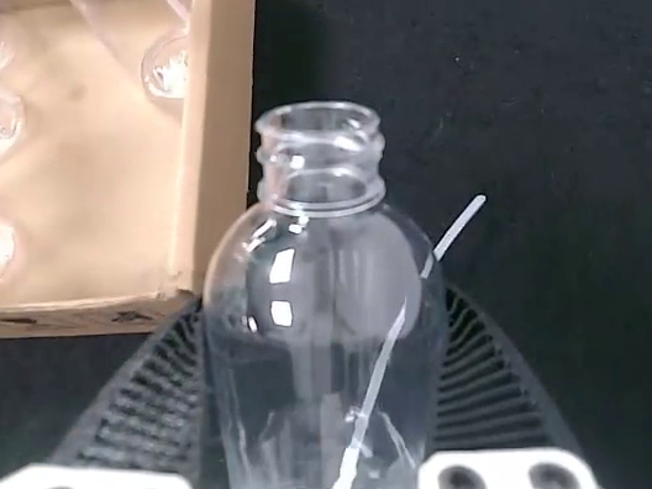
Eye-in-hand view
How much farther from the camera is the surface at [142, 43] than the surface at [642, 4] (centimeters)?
3.6
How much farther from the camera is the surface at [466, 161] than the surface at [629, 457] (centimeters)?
3.8
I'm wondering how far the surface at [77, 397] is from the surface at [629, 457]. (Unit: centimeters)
17.3
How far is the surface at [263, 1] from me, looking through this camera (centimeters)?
23.8
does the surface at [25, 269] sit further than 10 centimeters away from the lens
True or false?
True
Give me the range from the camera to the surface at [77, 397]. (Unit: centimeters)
19.5
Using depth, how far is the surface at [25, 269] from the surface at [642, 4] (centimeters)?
24.9
